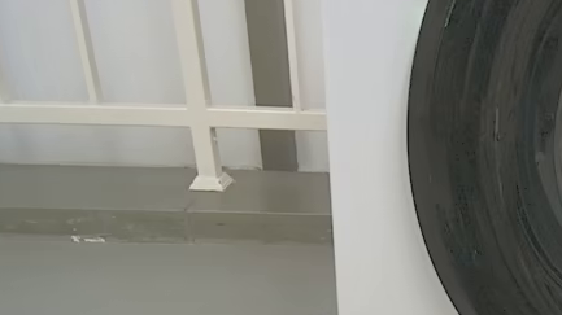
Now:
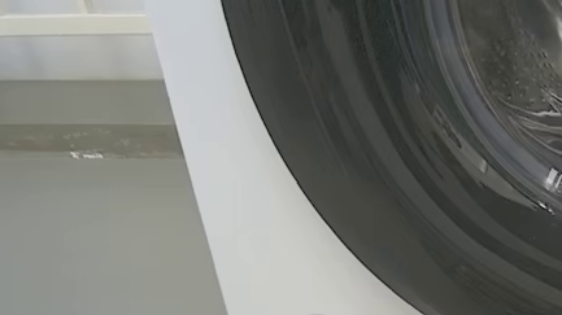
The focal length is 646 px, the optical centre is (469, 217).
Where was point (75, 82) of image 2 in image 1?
[71, 167]
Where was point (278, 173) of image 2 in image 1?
[411, 266]
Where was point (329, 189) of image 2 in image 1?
[464, 280]
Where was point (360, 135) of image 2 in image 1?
[496, 236]
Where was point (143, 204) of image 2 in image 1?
[158, 289]
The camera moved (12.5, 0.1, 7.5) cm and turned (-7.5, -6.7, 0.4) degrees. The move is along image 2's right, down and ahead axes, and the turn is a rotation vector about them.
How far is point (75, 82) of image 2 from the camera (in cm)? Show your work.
Same point in image 1: (71, 167)
Lens distortion: small
With the camera's turn undone = (71, 167) rotated by (7.5, 6.7, -0.4) degrees = (162, 89)
Shift in x = 162 - 75 = 87 px
Pixels from centre = 162 - 469 = -307 px
Depth = (focal length * move right - pixels from centre * move ahead) / shift = (646 * 12.5 - (-307) * 7.5) / 87 = (8075 - (-2302.5)) / 87 = 10377.5 / 87 = 119.3 cm
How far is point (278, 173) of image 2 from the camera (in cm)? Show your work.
Same point in image 1: (411, 266)
Lens distortion: small
With the camera's turn undone = (411, 266) rotated by (7.5, 6.7, -0.4) degrees = (487, 181)
Shift in x = 487 - 278 = 209 px
Pixels from centre = 487 - 469 = 18 px
Depth = (focal length * move right - pixels from centre * move ahead) / shift = (646 * 12.5 - 18 * 7.5) / 209 = (8075 - 135) / 209 = 7940 / 209 = 38.0 cm
